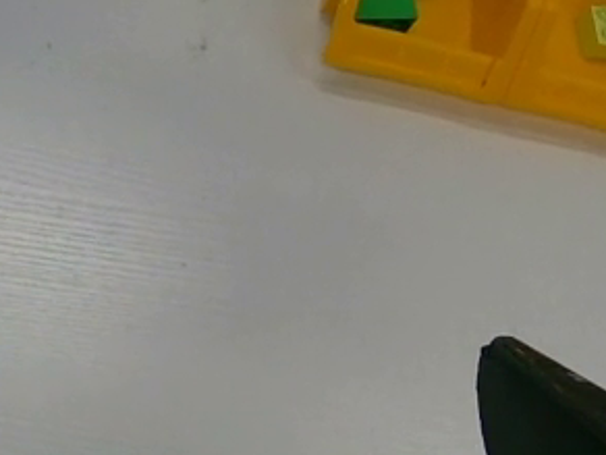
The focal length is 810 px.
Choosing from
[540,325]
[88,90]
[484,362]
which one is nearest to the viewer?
[484,362]

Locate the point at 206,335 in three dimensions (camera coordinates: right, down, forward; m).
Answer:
(-0.055, 0.061, 0.457)

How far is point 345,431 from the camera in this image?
1.512ft

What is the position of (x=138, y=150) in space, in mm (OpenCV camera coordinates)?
(-98, -46, 480)

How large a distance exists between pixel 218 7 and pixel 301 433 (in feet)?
0.898

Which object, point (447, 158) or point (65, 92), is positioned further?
point (447, 158)

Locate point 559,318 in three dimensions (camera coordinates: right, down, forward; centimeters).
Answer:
(16.2, 5.8, 52.2)

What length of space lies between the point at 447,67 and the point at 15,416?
32.8 centimetres

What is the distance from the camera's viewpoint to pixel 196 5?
0.523 meters

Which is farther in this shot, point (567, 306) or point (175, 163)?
point (567, 306)

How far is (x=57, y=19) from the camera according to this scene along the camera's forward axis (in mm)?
494

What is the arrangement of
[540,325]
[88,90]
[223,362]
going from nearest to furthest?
1. [223,362]
2. [88,90]
3. [540,325]

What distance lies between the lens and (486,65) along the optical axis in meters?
0.517

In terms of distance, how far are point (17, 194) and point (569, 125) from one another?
1.212ft

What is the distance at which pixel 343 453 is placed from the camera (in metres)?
0.456

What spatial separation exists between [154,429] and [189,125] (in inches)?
7.19

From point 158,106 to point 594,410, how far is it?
419 millimetres

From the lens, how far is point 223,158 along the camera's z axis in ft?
1.620

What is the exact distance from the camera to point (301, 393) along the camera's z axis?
1.513ft

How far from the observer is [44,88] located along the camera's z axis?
0.477 meters

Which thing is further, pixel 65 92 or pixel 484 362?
pixel 65 92

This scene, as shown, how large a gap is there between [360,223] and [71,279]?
0.582 ft

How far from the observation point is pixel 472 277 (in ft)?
1.689
